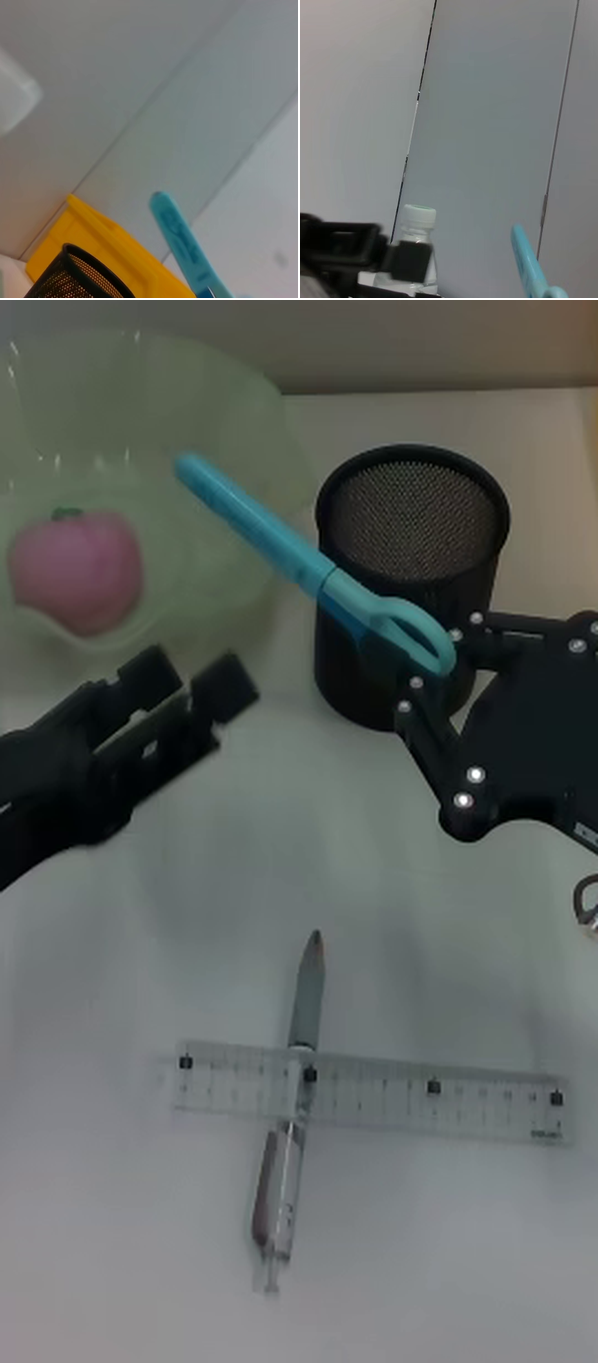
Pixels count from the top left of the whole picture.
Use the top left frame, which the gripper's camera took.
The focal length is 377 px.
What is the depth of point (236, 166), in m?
0.89
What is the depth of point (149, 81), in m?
0.56
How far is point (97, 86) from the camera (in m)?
0.50
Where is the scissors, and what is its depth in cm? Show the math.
Pixel: (179, 241)
Opposite edges: (174, 257), (197, 243)
Size in pixels = sqrt((197 - 174)**2 + (257 - 243)**2) = 27 px
Physical size ~ 1.7 cm
Depth = focal length * physical size / size in pixels = 377 * 1.7 / 27 = 23.7 cm
